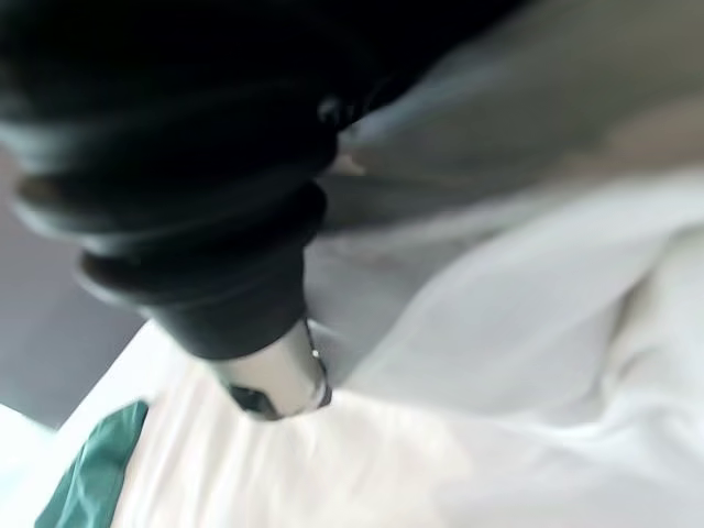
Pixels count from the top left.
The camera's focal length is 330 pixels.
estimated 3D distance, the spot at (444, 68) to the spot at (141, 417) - 591 mm.
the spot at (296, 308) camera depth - 101 mm.
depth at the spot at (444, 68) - 88 mm.
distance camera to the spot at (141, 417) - 499 mm.
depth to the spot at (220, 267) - 76 mm.
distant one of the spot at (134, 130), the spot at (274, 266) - The spot at (274, 266).
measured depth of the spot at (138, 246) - 72 mm.
